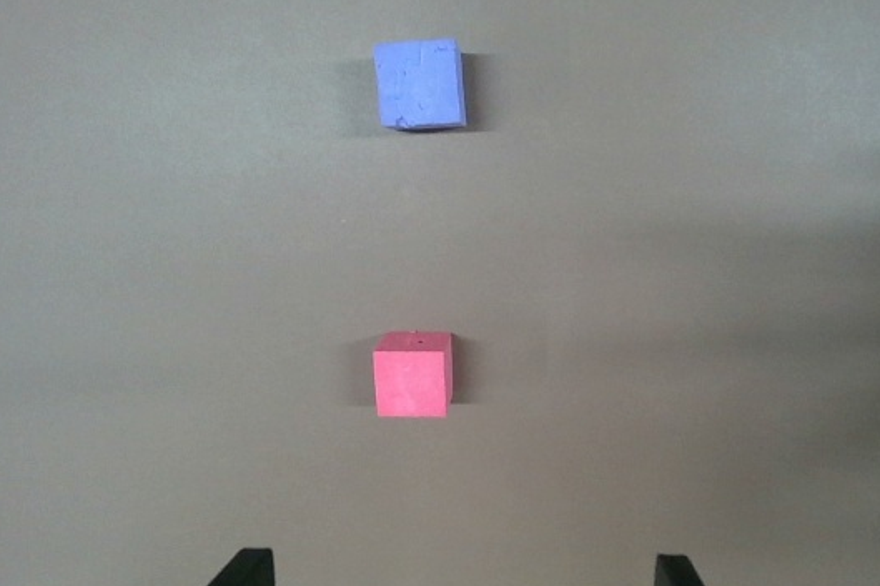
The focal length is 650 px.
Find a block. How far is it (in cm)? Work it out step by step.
Location: (418, 72)
Endpoints: (416, 40), (423, 128)
Span in the image = sqrt((423 - 416)**2 + (128 - 40)**2) = 88 px
Physical span ~ 6.2 cm
Distance from the camera = focal length * physical span / span in the image = 650 * 6.2 / 88 = 45.8 cm
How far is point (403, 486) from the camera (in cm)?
63.7
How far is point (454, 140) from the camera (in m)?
0.546
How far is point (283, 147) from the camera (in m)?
0.550
